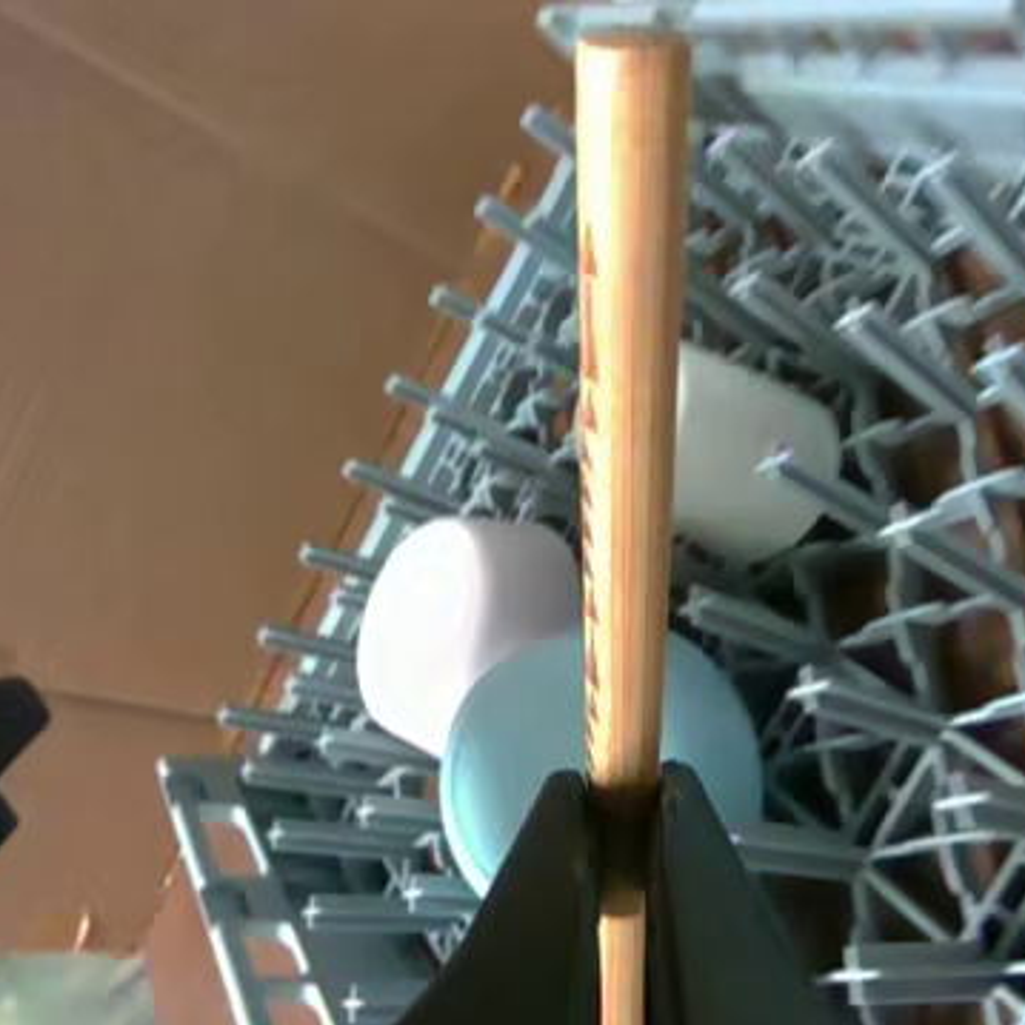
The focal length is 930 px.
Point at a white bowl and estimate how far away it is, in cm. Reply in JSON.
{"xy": [475, 595], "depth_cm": 38.7}
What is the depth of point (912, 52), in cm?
35.7
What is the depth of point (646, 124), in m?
0.063
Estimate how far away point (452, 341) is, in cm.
65.0
